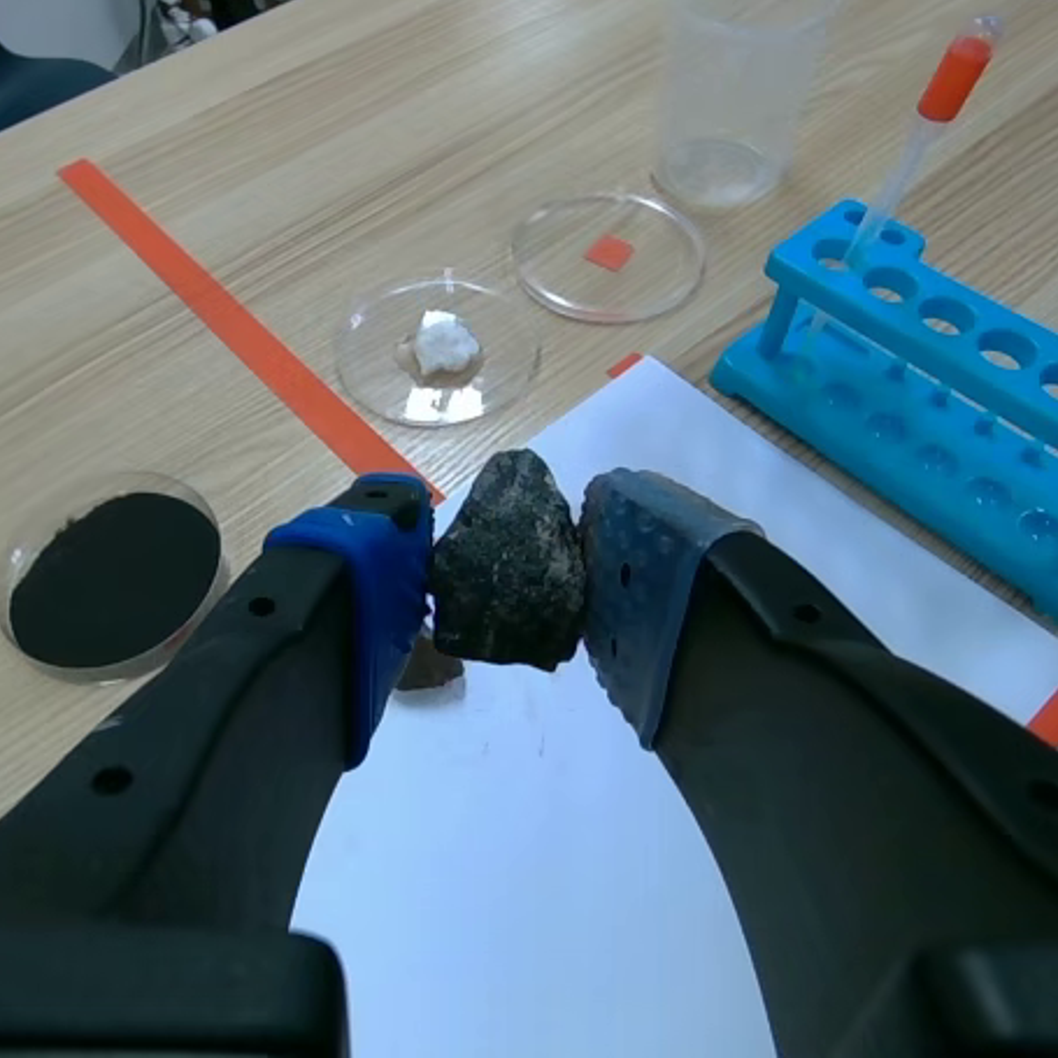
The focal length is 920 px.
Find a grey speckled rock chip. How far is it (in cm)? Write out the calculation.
Pixel: (505, 582)
Endpoints: (508, 452), (508, 661)
Apparent span = 661 − 452 = 209 px
True span ≈ 3.2 cm
Depth = focal length × true span ÷ apparent span = 920 × 3.2 ÷ 209 = 14.1 cm
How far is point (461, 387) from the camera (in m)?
0.396
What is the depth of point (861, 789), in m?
0.081
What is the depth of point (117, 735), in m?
0.079
